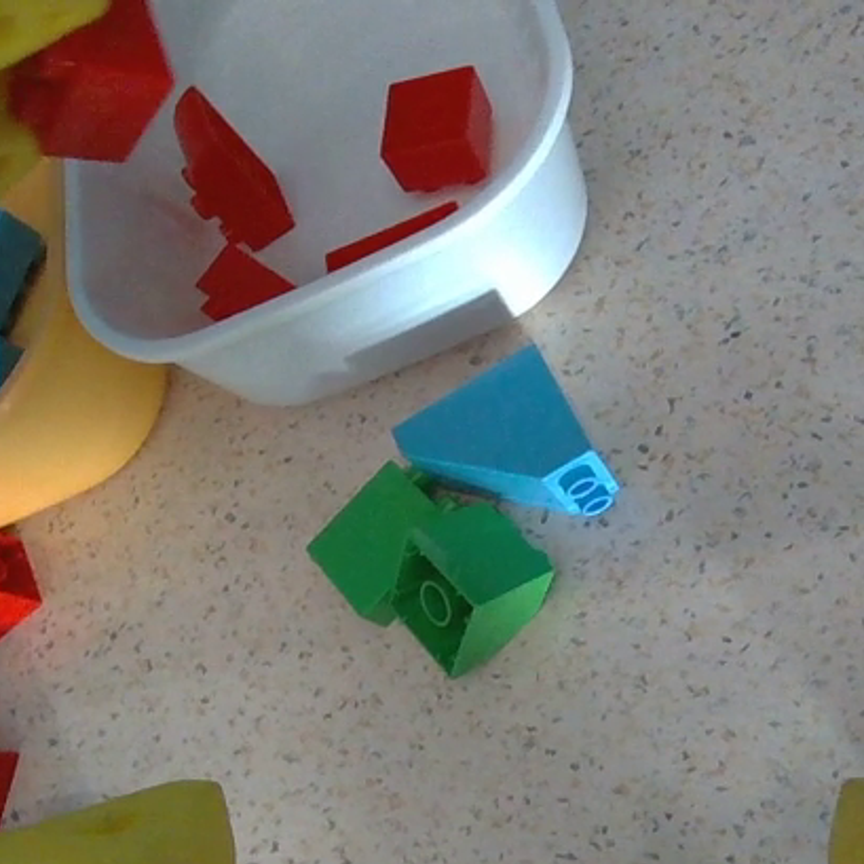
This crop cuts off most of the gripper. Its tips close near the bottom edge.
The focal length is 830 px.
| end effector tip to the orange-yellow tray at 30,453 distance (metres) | 0.24 |
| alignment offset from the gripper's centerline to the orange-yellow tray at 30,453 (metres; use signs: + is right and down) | (-0.16, 0.03) |
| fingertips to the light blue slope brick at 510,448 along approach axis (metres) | 0.14 |
